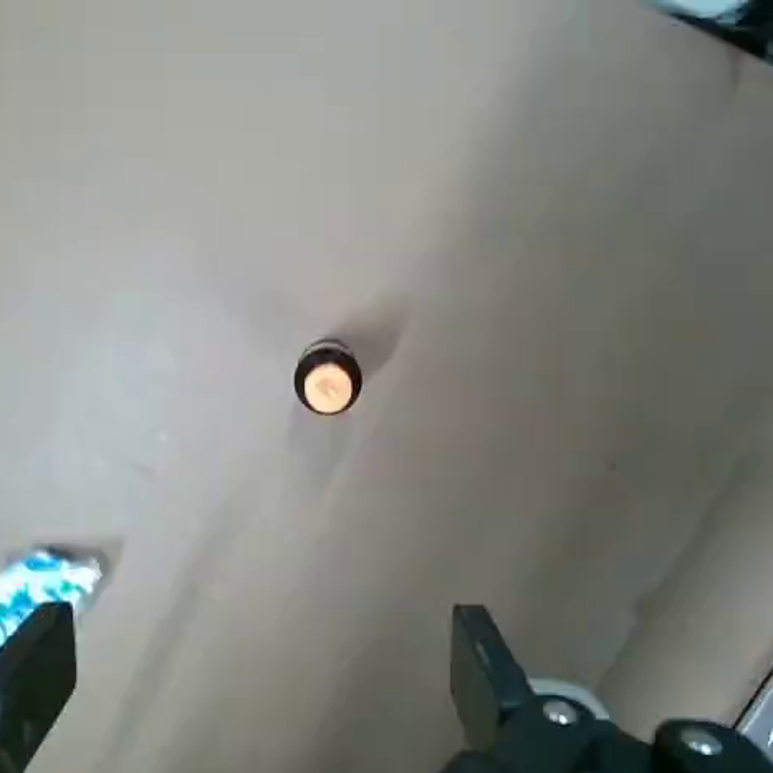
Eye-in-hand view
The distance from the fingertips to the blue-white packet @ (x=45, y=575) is forty-two centimetres.
